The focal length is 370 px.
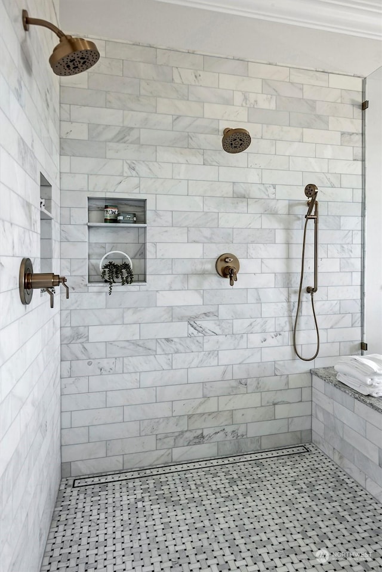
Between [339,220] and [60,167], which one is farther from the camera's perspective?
[339,220]

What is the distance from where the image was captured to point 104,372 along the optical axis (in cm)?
244

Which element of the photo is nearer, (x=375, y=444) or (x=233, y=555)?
(x=233, y=555)

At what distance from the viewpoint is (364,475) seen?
7.39 feet

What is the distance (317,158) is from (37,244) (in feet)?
6.97

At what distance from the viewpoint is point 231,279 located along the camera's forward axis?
97.7 inches

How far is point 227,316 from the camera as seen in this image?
2.64 m

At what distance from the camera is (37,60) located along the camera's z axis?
164 centimetres

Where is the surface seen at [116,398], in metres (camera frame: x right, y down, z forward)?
(-0.50, 0.75, 2.46)

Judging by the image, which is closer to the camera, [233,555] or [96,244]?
[233,555]

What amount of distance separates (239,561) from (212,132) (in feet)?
8.20

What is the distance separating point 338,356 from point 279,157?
159 centimetres

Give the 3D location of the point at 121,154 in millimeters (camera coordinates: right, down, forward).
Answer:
(-454, -858, 2408)

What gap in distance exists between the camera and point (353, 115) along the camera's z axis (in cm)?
284

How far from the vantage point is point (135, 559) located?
1.73 meters

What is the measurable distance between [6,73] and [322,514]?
2.49 meters

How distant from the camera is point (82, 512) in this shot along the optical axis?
2.05m

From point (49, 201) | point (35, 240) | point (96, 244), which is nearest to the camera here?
point (35, 240)

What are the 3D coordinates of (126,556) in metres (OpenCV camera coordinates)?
(-0.30, 1.28, 1.75)

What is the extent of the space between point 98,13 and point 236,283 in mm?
1904

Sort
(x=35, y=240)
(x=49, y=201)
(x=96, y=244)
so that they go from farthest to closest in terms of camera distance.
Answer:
(x=96, y=244) → (x=49, y=201) → (x=35, y=240)

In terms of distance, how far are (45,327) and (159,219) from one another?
1.04 m

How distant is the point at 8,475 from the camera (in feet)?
3.85
